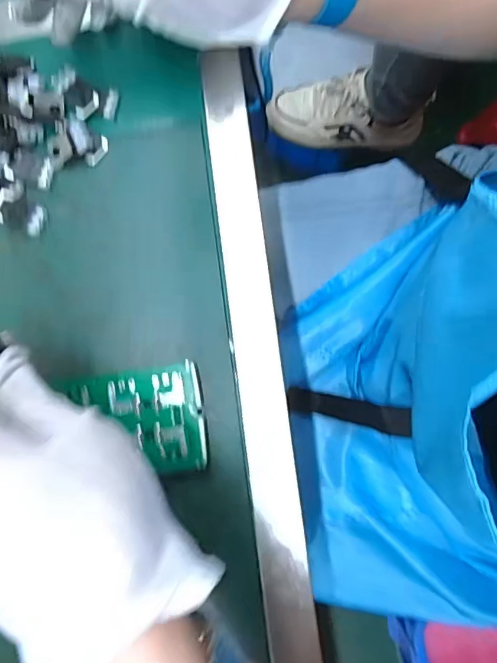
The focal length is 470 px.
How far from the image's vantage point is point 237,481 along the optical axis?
10.01 inches

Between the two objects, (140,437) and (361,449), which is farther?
(361,449)

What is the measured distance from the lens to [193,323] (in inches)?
10.62

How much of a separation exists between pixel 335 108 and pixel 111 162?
0.60 m

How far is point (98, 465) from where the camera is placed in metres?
0.15

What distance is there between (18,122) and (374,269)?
29.9cm

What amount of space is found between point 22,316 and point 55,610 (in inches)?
6.42

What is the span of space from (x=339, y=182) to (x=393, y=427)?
243mm

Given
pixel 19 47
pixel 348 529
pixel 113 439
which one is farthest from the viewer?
pixel 348 529

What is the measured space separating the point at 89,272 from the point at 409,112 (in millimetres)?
637

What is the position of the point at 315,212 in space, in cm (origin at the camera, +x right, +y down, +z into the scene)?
(6.3, -11.3, 44.1)

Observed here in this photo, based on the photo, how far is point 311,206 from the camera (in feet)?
1.45

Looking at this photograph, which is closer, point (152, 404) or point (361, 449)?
point (152, 404)

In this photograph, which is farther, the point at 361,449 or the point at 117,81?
the point at 361,449

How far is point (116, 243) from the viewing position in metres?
0.27

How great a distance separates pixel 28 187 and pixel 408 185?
1.075 ft

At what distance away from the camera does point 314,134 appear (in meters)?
0.80

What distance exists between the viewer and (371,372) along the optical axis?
44.7 centimetres

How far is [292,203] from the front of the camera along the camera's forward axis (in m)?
0.44

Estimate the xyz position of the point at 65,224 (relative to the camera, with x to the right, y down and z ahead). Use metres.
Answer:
(-0.109, -0.063, 0.270)

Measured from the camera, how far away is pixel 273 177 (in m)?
1.04

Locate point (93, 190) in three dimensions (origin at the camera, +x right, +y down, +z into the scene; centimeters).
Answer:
(-9.3, -8.4, 27.1)

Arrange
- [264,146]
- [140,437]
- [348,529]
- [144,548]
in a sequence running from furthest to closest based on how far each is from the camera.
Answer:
[264,146] → [348,529] → [140,437] → [144,548]
